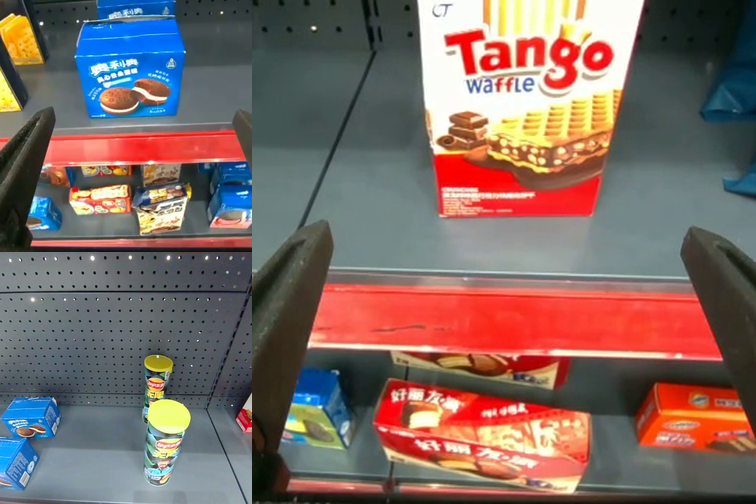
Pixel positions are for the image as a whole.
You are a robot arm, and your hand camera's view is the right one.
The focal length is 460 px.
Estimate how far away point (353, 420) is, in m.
0.591
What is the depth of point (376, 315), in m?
0.257
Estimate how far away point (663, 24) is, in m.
0.426
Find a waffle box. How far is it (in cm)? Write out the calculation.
Location: (521, 104)
Edges: (424, 109), (618, 109)
Size in the image = 618 − 424 = 194 px
Actual size ≈ 9.9 cm
Distance from the camera = focal length × actual size ÷ size in the image = 460 × 9.9 ÷ 194 = 23.5 cm
